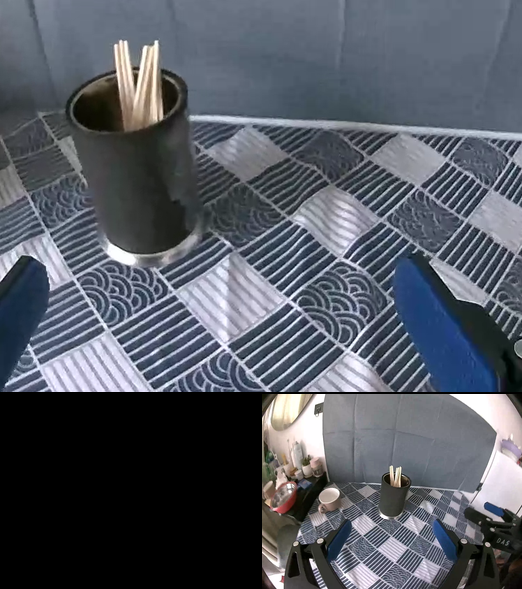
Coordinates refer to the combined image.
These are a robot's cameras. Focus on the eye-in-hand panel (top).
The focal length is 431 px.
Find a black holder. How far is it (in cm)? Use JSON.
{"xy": [140, 178], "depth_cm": 35.7}
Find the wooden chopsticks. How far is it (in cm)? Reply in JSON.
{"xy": [138, 87], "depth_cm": 39.5}
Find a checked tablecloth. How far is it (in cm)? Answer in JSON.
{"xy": [287, 345], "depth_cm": 34.2}
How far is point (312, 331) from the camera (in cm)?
35.1
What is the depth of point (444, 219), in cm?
43.7
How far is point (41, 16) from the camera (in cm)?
54.5
